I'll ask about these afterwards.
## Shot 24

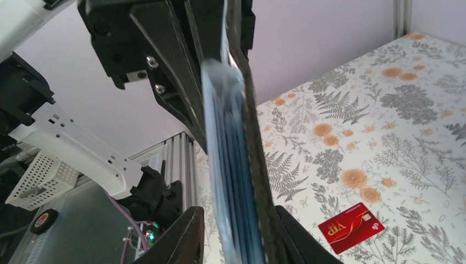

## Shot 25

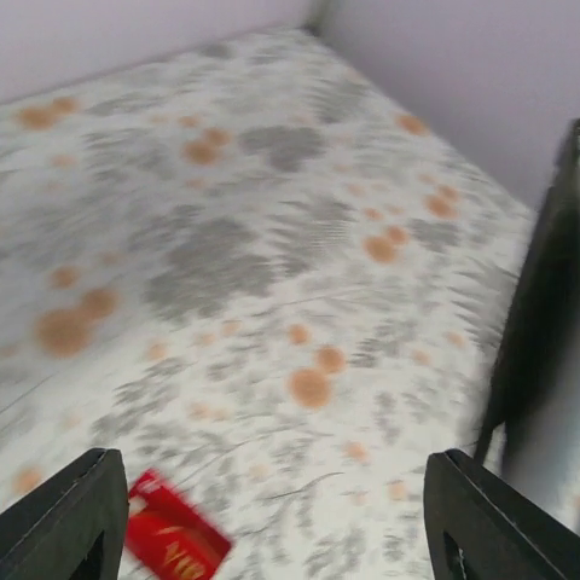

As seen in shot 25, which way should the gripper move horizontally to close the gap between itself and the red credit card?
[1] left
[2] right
1
